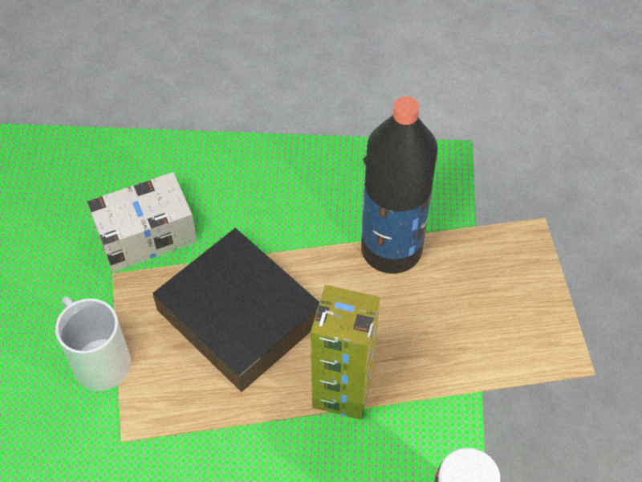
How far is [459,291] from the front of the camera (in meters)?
1.461

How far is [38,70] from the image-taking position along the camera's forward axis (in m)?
2.668

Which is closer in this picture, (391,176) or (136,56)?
(391,176)

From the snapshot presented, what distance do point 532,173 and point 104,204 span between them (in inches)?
51.70

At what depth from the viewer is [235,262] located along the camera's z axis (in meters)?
1.429

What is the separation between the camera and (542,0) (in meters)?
2.799

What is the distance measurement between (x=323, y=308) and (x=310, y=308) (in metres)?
0.188

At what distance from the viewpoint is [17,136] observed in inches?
63.46

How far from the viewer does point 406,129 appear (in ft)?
4.101

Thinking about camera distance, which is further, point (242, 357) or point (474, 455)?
point (242, 357)

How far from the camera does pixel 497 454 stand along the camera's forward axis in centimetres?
211.6

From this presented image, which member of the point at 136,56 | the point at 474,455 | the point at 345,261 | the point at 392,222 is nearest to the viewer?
the point at 474,455

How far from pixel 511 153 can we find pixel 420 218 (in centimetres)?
120.3

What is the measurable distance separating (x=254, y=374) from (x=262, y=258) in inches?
6.39

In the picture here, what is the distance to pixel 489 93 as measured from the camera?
2625mm

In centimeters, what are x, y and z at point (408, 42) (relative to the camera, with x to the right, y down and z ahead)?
(22.5, -51.1, 271.7)

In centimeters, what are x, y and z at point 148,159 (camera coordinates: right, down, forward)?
(-26.0, -12.3, 158.8)
